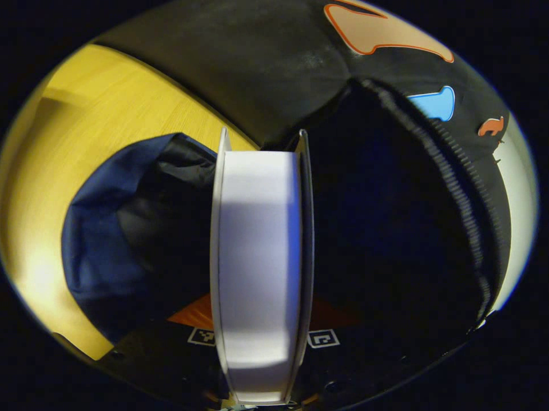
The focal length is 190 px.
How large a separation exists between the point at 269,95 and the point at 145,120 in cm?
24.2

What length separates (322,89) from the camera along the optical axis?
0.926 feet

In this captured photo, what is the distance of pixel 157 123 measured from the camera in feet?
0.664

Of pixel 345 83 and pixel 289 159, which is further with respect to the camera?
pixel 345 83

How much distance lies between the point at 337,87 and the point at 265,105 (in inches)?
6.21

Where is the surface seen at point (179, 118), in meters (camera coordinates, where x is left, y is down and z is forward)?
(0.158, -0.170, 0.247)

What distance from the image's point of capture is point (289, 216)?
84 mm

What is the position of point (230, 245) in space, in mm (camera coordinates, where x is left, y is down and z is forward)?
(19, 20, 77)

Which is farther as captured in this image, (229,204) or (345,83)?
(345,83)

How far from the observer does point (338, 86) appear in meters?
0.269

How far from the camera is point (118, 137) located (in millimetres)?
143

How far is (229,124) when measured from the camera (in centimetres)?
38.2

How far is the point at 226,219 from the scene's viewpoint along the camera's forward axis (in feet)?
0.260

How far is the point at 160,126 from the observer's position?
0.682 ft

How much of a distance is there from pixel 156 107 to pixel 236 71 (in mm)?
163

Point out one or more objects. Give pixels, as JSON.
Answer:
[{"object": "yellow wooden table", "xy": [87, 119]}, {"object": "blue schoolbag", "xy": [95, 240]}, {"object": "pale wall strip", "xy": [518, 194]}, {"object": "thick book", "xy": [257, 257]}]

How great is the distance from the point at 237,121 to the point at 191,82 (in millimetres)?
160
